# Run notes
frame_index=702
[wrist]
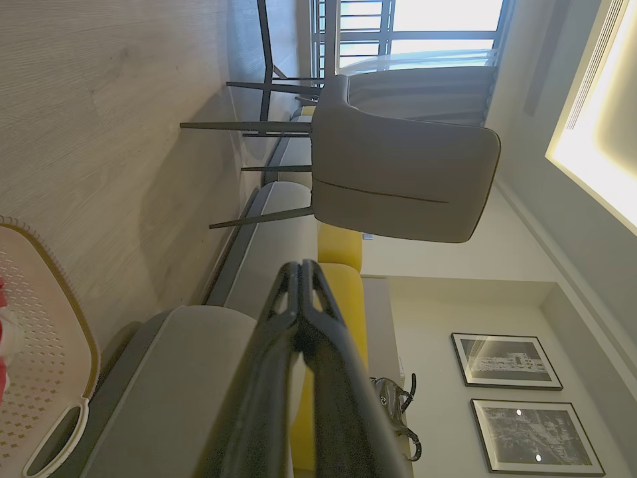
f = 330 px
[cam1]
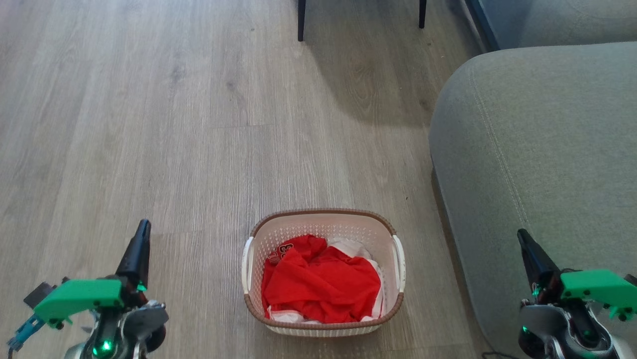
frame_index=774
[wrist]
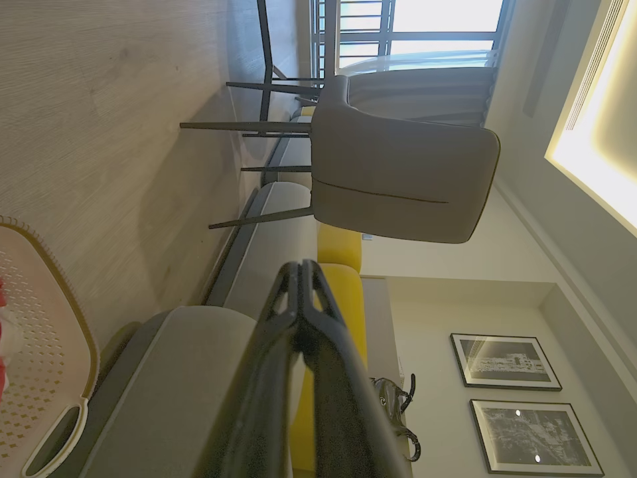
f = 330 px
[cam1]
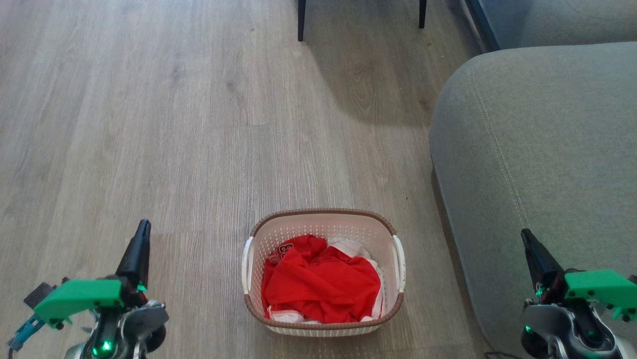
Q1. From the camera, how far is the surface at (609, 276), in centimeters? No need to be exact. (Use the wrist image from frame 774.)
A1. 233 cm.

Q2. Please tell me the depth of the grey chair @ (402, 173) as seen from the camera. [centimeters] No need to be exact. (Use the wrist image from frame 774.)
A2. 95 cm.

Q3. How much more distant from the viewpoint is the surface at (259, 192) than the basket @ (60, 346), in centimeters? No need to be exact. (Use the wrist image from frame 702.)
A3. 133 cm.

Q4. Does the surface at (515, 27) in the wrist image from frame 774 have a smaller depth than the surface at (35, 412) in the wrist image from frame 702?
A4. No.

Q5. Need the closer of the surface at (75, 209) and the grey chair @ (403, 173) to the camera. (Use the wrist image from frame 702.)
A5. The surface at (75, 209).

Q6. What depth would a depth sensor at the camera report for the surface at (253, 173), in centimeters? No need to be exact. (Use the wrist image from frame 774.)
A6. 180 cm.

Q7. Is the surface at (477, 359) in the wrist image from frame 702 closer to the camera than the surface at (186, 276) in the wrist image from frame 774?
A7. No.

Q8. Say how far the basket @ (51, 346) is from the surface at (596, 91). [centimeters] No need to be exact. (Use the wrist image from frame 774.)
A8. 339 cm.

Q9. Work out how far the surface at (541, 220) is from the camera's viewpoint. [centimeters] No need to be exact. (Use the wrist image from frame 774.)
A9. 310 cm.

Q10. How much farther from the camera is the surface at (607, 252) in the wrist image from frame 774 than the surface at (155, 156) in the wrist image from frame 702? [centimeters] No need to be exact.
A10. 150 cm.

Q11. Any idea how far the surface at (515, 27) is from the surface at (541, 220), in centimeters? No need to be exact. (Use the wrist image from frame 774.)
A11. 186 cm.

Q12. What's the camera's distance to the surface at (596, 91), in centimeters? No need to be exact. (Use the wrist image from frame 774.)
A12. 238 cm.

